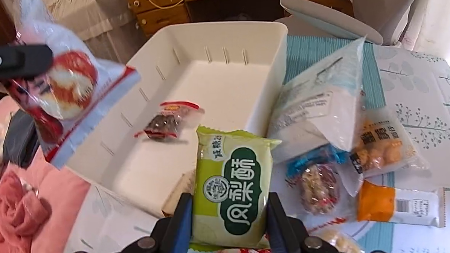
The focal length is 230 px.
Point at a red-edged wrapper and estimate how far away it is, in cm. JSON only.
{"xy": [167, 124], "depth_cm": 33.1}
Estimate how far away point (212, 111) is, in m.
0.35
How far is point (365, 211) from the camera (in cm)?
20.5
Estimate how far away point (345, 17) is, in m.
0.38
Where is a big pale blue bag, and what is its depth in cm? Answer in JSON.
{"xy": [322, 105], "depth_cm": 18.2}
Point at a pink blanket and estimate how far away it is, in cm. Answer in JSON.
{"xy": [51, 200], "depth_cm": 48.8}
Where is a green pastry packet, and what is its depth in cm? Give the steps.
Location: (233, 188)
Edges: (226, 246), (239, 130)
Apparent span = sqrt((239 - 226)**2 + (246 - 130)**2) = 117 px
Real span ~ 6.0 cm
Distance = focal length * real span / apparent span = 230 * 6.0 / 117 = 11.8 cm
